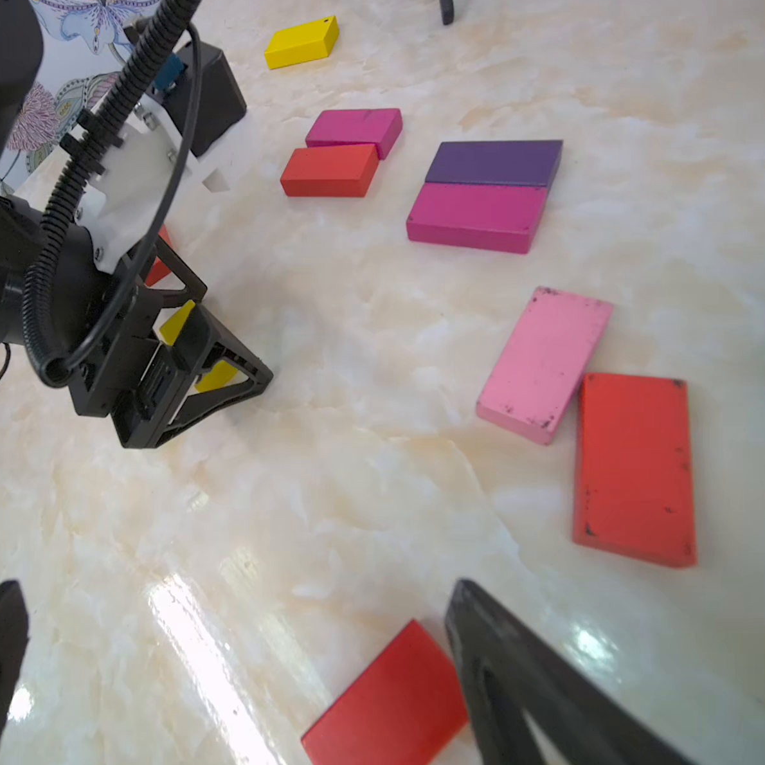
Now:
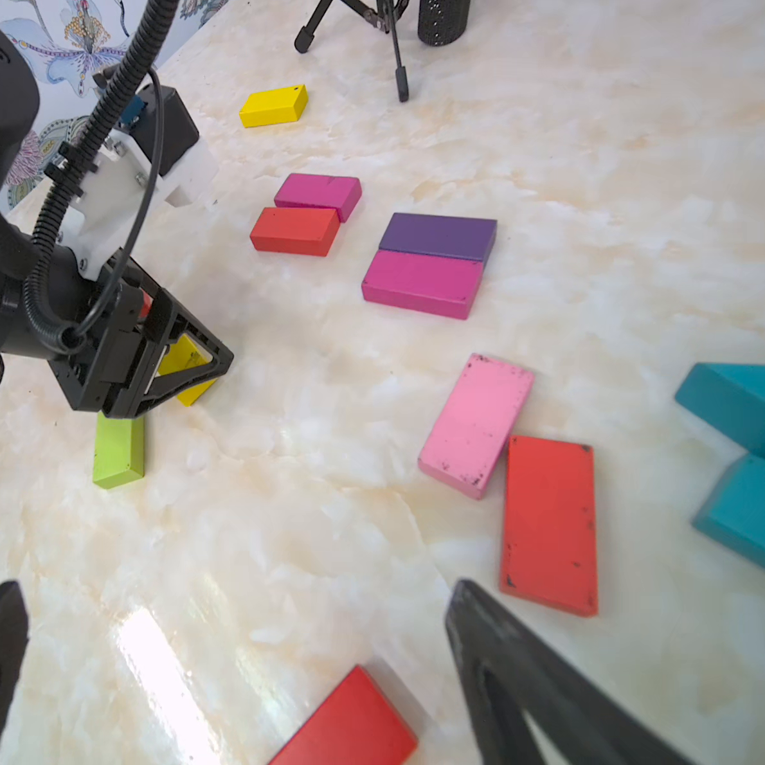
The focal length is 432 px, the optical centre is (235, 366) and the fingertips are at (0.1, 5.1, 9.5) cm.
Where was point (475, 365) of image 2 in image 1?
[541, 299]
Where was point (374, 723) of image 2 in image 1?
[431, 679]
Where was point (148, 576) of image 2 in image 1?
[183, 532]
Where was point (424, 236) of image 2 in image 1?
[477, 165]
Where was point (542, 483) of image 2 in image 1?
[623, 423]
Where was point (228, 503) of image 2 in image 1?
[265, 456]
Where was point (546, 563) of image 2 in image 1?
[632, 510]
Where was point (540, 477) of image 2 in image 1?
[621, 417]
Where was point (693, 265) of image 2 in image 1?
out of view
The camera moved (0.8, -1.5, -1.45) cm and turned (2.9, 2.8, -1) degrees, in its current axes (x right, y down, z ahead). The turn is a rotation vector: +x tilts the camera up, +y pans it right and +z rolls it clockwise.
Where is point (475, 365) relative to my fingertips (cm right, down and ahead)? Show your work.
Match in image 1: (541, 299)
Lens distortion: small, but non-square pixels can throw off triangulation
Estimated depth ≈ 21.5 cm
Right of the camera = (x − centre x) × depth ÷ focal length = (475 − 235) × 21.5 ÷ 432 = 11.9 cm
Down from the camera = (y − centre y) × depth ÷ focal length = (365 − 366) × 21.5 ÷ 432 = 0.0 cm
From the fingertips = (right, down, depth) − fingertips = (11.9, 0.0, 21.5) − (0.1, 5.1, 9.5) = (11.8, -5.1, 12.0) cm
Between the fingers? no
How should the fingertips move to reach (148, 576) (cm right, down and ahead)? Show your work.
Match in image 1: (183, 532)
Lens distortion: small, but non-square pixels can throw off triangulation
Estimated depth ≈ 24.5 cm
Right of the camera ≈ -4.9 cm
Down from the camera ≈ 11.2 cm
From the fingertips = (right, down, depth) − fingertips = (-4.9, 11.2, 24.5) − (0.1, 5.1, 9.5) = (-5.0, 6.1, 15.0) cm
Between the fingers? no
